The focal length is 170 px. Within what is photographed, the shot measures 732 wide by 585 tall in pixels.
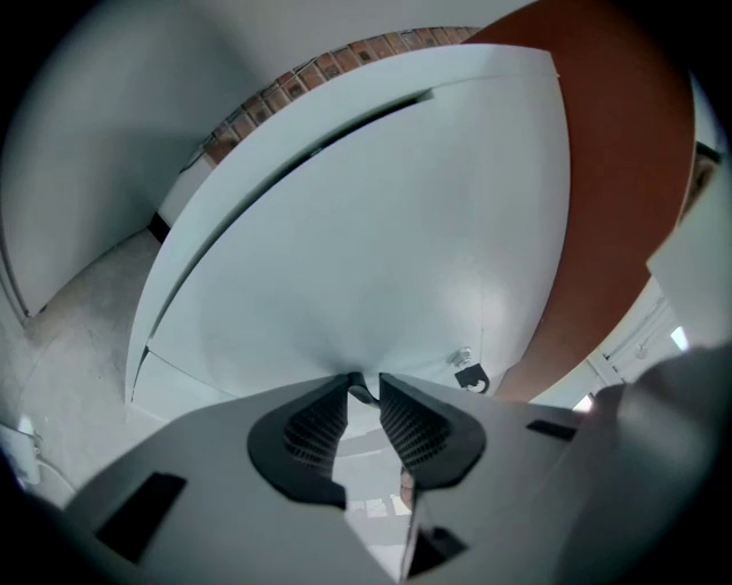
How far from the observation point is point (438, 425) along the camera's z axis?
0.187ft
